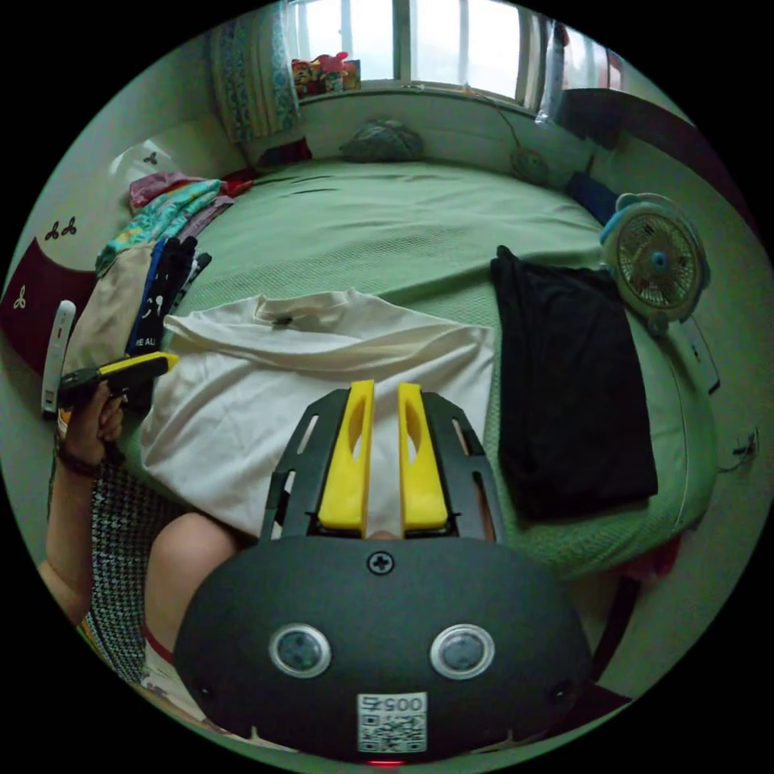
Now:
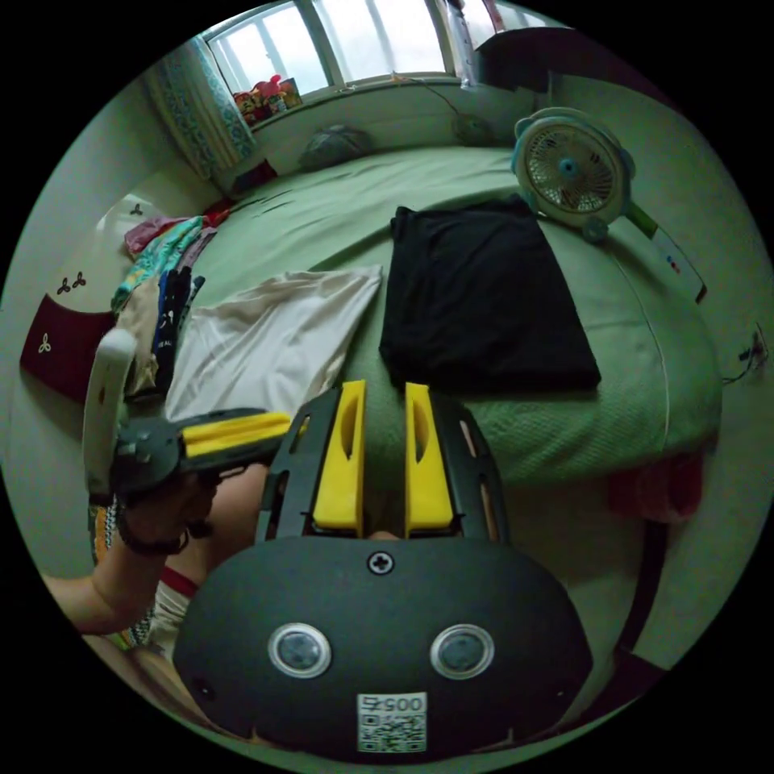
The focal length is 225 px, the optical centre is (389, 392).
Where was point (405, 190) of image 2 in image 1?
[481, 219]
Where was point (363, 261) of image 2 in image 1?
[458, 306]
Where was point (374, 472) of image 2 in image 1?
hidden
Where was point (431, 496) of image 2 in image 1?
moved
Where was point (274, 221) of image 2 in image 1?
[312, 207]
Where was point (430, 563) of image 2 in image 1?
on the gripper
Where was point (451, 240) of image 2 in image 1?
[561, 314]
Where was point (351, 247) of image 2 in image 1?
[442, 281]
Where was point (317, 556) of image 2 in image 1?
on the gripper
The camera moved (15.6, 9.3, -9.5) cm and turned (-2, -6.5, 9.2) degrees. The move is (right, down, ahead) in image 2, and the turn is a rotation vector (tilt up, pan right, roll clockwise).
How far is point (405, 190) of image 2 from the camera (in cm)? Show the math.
In image 1: (481, 219)
Lens distortion: too large to triangulate
Depth by eye ≈ 48.6 cm
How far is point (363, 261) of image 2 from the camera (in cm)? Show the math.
In image 1: (458, 306)
Lens distortion: too large to triangulate
Depth by eye ≈ 37.4 cm
